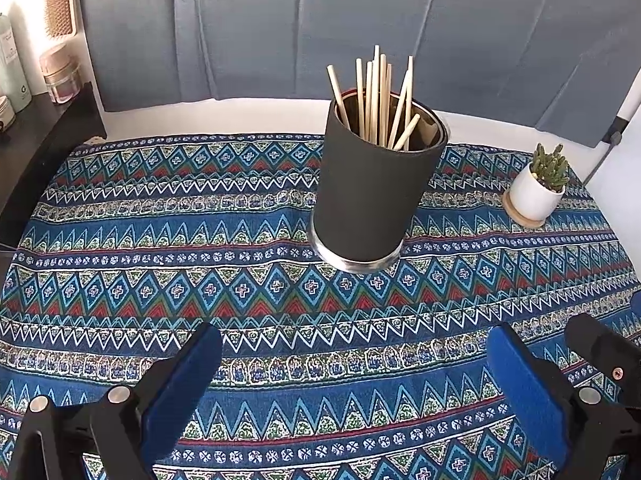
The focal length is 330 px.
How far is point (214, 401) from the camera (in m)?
0.252
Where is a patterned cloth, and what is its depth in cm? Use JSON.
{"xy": [355, 438], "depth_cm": 25.5}
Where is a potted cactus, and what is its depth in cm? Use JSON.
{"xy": [536, 190], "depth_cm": 42.1}
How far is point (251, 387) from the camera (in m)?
0.267
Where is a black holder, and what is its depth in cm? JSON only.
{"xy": [370, 188], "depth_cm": 27.5}
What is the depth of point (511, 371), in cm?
8.9
